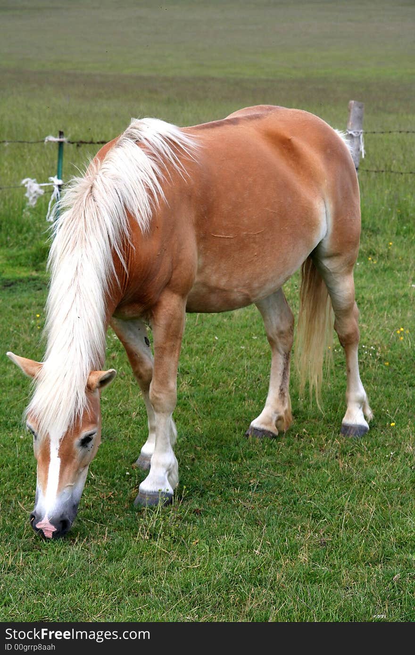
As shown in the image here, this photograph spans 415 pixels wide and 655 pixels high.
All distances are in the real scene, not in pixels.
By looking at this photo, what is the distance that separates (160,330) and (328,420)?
75.0 inches

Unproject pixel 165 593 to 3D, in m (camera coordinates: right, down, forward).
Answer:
(-0.19, 1.19, 3.02)

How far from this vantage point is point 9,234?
8.61 meters

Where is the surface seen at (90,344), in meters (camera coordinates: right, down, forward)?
(-0.55, 0.08, 3.20)

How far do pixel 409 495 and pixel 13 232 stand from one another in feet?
20.8

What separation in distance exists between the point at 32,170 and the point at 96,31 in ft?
127

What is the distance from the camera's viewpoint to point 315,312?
16.3 feet

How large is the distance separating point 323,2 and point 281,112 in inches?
2232

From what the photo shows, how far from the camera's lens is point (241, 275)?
13.3 ft

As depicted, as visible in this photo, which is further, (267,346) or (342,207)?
(267,346)

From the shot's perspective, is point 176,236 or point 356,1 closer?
point 176,236

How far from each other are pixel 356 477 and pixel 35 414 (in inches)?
81.0

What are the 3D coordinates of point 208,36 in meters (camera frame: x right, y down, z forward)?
(0.08, -19.09, 44.44)

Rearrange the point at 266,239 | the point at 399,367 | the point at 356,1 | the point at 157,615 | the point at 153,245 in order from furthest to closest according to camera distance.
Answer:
the point at 356,1 > the point at 399,367 > the point at 266,239 > the point at 153,245 > the point at 157,615

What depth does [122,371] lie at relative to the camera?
564cm

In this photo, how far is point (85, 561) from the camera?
3234 millimetres

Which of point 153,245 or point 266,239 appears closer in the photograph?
point 153,245

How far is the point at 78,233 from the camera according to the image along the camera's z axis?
10.9ft

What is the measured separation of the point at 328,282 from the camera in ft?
15.7

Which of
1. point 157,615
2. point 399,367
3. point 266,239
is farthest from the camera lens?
point 399,367

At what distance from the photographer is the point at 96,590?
9.95 feet

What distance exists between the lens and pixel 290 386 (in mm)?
5617

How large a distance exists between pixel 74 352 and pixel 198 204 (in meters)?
1.20
